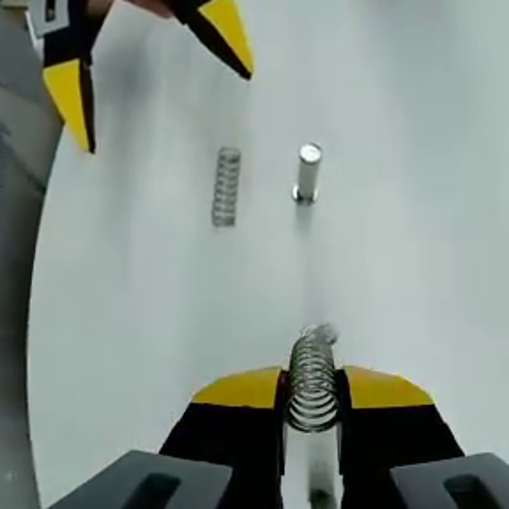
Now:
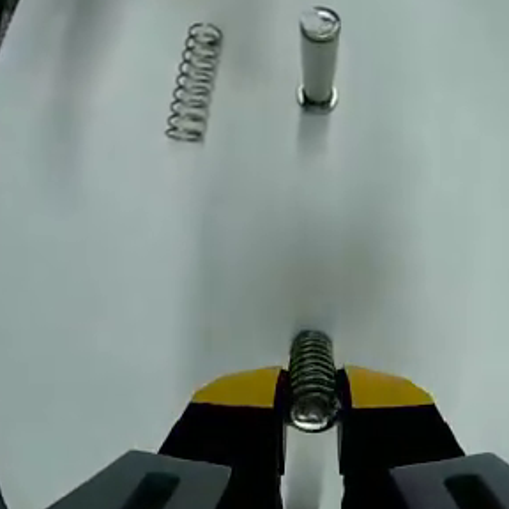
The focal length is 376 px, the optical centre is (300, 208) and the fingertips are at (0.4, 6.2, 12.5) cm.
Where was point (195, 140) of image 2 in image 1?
[230, 225]
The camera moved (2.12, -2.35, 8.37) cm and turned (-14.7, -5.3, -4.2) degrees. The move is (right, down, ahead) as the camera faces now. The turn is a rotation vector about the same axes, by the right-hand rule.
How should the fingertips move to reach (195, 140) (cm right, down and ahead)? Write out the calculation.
Match in image 1: (230, 225)
Lens distortion: small
Without the rotation = (230, 225) rotated by (14.7, 5.3, 4.2) degrees = (267, 124)
Disparity in x = 267 - 195 = 72 px
Pixels from centre = 267 - 300 = -33 px
Depth = (focal length * move right - pixels from centre * move ahead) / disparity = (376 * 2.12 - (-33) * 8.37) / 72 = (797.12 - (-276.21)) / 72 = 1073.33 / 72 = 14.9 cm
Right of the camera ≈ -4.3 cm
Down from the camera ≈ -2.8 cm
Offset = (right, down, depth) - fingertips = (-4.3, -2.8, 14.9) - (0.4, 6.2, 12.5) = (-4.7, -9.0, 2.4) cm
Would closing now pinch that exact spot? no
